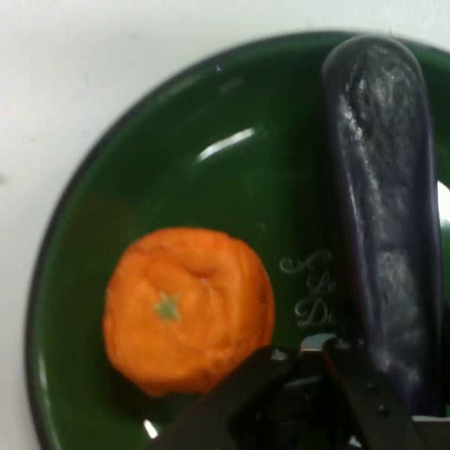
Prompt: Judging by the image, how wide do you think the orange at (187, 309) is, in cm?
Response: 5.7 cm.

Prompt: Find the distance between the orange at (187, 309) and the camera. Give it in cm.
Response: 18.2 cm.

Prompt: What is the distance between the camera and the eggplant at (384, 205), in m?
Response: 0.165 m.

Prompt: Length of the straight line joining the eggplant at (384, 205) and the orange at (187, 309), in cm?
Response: 7.1 cm.

